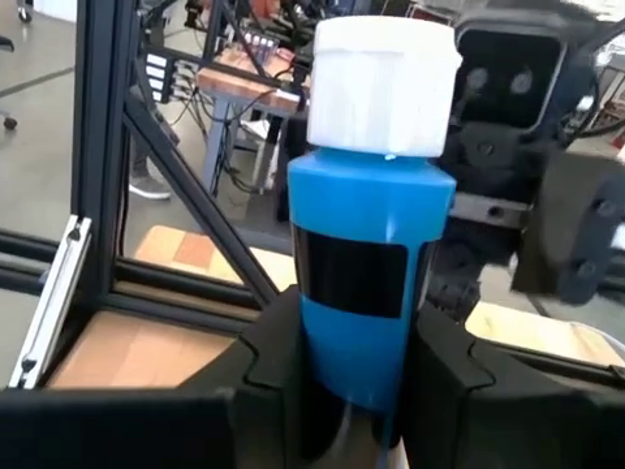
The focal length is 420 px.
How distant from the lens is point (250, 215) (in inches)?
80.74

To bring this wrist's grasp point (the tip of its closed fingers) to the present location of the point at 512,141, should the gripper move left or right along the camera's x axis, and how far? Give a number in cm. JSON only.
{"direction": "right", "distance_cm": 7.9}

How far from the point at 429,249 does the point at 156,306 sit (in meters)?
0.426

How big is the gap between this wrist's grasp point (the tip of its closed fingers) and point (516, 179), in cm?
11.9

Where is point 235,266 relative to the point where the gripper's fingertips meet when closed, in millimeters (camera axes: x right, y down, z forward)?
(-87, 14, 313)

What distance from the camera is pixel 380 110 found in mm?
74

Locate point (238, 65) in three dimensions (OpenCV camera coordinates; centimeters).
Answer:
(-28.9, -66.2, 165.0)

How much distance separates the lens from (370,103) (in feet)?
0.242

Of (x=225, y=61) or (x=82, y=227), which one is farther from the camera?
(x=225, y=61)

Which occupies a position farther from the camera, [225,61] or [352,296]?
[225,61]

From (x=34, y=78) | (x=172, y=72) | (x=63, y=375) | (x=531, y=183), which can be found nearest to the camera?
(x=531, y=183)

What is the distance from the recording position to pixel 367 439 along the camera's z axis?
8.5cm

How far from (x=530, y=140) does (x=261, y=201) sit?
206.7 centimetres

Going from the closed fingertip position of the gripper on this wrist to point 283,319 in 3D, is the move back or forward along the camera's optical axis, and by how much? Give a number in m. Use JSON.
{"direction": "back", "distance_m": 0.026}

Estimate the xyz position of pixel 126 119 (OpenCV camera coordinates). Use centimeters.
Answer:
(-15.6, -9.7, 35.2)

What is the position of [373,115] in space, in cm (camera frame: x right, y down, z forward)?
(1.1, -2.1, 7.4)

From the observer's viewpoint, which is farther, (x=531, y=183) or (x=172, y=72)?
(x=172, y=72)

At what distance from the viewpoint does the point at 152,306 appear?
0.452 meters

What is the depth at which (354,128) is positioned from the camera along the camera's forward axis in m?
0.075

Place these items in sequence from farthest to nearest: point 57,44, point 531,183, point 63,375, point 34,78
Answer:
point 57,44
point 34,78
point 63,375
point 531,183

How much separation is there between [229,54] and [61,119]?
5.575 feet

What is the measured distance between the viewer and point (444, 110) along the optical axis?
0.254 ft

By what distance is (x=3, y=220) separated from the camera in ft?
5.757

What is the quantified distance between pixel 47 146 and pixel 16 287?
2405 millimetres

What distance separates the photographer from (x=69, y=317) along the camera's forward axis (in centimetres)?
42.4

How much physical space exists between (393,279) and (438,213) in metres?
0.014

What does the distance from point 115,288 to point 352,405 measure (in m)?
0.430
